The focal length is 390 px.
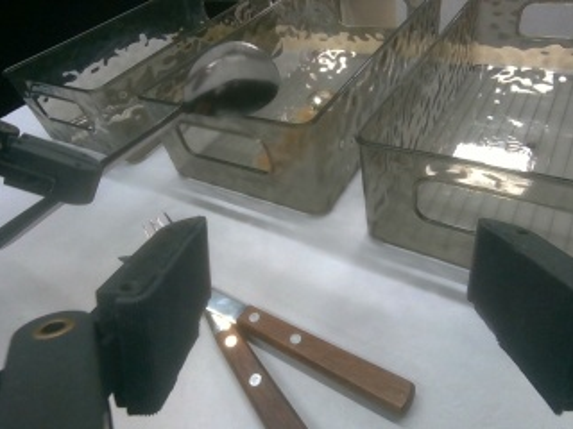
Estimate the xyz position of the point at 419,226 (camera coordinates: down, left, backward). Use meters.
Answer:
(0.007, -0.076, -0.217)

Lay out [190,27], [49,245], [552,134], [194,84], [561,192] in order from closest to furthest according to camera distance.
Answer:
[561,192] → [194,84] → [552,134] → [49,245] → [190,27]

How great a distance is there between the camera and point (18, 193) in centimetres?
37.2

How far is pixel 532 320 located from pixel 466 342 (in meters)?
0.13

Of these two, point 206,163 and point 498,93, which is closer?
point 206,163

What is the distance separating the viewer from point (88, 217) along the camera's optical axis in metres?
0.33

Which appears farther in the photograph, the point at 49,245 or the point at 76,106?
the point at 76,106

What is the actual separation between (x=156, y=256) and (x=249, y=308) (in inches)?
5.82

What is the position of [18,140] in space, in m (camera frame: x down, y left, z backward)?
(-0.037, 0.131, -0.196)

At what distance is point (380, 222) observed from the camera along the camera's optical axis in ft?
0.77

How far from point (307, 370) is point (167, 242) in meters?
0.14

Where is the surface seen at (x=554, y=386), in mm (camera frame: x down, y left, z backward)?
(32, -49, -69)

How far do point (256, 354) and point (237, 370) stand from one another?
17mm

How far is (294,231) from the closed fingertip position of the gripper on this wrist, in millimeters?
158

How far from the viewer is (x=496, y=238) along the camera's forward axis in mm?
86

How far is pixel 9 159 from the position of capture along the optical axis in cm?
19.2

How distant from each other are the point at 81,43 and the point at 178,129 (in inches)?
9.63

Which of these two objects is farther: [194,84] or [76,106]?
[76,106]

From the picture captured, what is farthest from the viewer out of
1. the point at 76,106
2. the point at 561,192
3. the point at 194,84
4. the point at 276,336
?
the point at 76,106

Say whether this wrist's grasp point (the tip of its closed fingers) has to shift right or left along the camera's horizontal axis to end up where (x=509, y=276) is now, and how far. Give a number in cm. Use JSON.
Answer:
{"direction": "right", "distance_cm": 3.4}

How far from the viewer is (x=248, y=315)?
21.4 cm

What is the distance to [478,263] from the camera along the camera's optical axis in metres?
0.09

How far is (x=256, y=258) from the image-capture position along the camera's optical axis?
25.9 cm

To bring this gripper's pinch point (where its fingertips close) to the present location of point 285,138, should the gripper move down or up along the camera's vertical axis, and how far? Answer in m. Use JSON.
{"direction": "up", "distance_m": 0.052}

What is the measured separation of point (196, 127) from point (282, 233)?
10.6 cm

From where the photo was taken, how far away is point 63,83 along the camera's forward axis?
434 millimetres

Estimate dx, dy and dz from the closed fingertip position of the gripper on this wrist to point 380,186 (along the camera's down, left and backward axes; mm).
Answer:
(-22, -38, -102)
